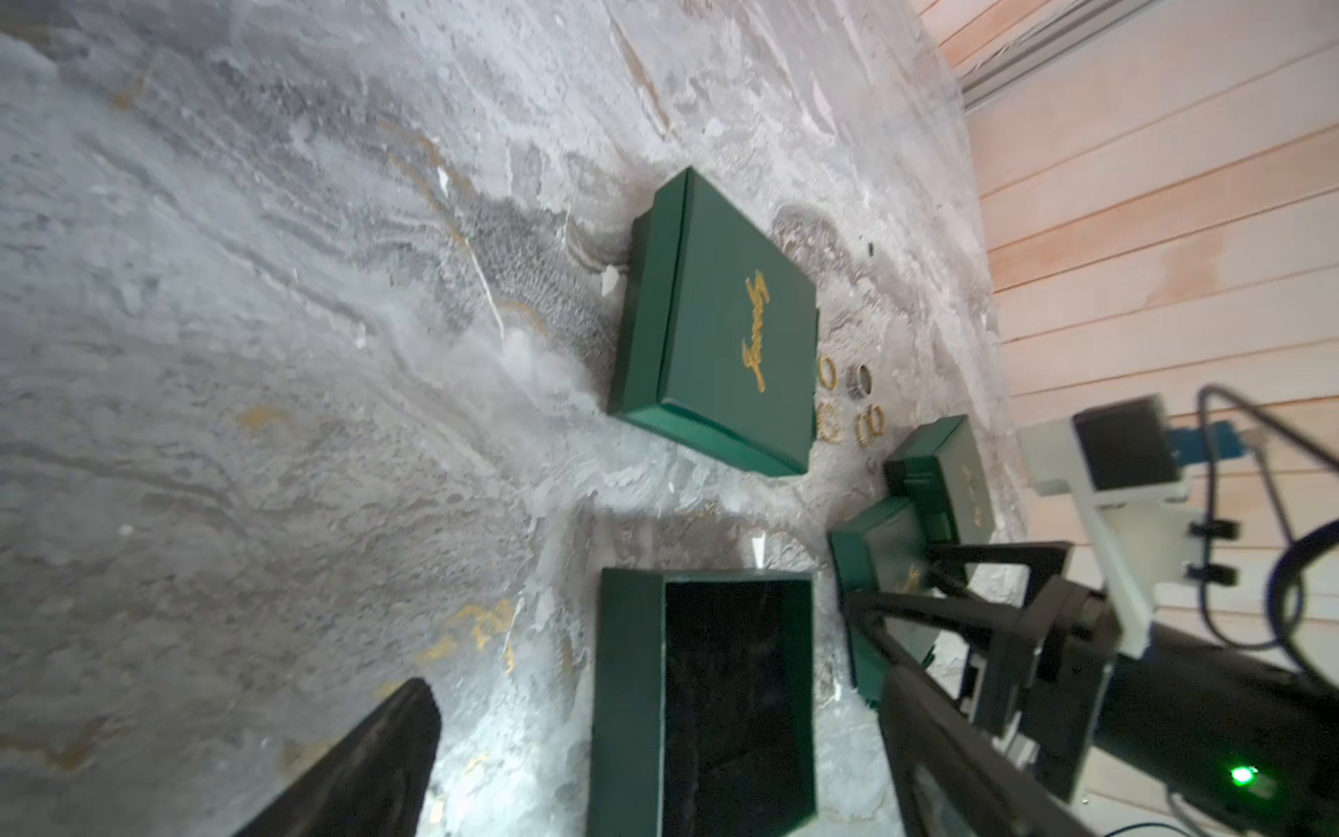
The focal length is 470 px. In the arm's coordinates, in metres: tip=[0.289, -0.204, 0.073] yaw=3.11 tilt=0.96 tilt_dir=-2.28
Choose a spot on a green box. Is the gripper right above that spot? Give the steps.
Green box: pixel (718, 341)
Where the gripper would land: (525, 647)
Error right in the image ≈ 0.046 m
Error up in the image ≈ 0.090 m
Image right, in the arm's axes = (cos(yaw), sin(yaw)) = (cos(3.11), sin(3.11)) = (-1.000, 0.032)
Image up, in the arm's axes = (-sin(yaw), cos(yaw)) = (-0.032, -1.000)
Move = error right · image right + error up · image up = 0.046 · (-1.000, 0.032) + 0.090 · (-0.032, -1.000) = (-0.049, -0.089) m
Goal = tip + move = (0.289, -0.204) + (-0.049, -0.089) = (0.240, -0.293) m
Length of the move = √((-0.049)² + (-0.089)²) = 0.102 m
Lined up (within 0.02 m)? 0.102 ≥ 0.02, so no
